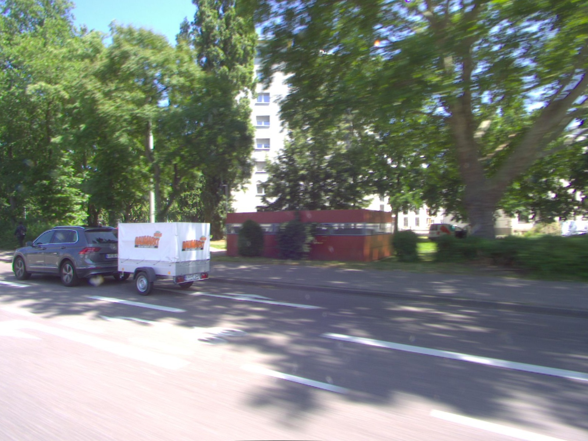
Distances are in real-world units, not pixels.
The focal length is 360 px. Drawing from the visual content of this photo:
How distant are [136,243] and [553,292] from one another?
9683mm

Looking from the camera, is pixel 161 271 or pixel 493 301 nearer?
pixel 493 301

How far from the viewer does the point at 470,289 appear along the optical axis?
8593 mm

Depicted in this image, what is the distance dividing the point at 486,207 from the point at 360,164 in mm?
9404

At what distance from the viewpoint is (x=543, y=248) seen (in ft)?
32.6

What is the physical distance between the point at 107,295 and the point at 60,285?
2.58 metres

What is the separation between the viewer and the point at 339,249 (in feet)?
53.7

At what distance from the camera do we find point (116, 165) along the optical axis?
19.8m

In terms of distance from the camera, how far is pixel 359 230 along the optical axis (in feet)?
52.9

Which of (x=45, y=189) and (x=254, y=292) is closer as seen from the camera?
(x=254, y=292)

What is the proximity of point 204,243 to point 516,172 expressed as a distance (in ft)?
33.7

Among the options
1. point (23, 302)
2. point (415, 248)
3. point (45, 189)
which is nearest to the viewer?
point (23, 302)

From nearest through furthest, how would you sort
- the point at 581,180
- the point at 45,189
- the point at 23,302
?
1. the point at 23,302
2. the point at 45,189
3. the point at 581,180

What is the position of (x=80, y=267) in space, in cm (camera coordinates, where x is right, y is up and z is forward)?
(-572, -121, 938)

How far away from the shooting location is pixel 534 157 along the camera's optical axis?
537 inches

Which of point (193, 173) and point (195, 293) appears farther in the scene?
point (193, 173)

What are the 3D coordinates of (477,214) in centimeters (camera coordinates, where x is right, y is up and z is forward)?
(647, 19, 1306)

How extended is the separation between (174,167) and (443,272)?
1480 cm

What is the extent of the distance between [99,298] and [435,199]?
30.5m

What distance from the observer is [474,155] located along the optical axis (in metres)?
13.1

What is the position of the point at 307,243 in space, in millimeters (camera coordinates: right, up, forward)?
(606, -1026, 16569)

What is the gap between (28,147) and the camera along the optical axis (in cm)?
2241

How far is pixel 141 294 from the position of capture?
27.5ft
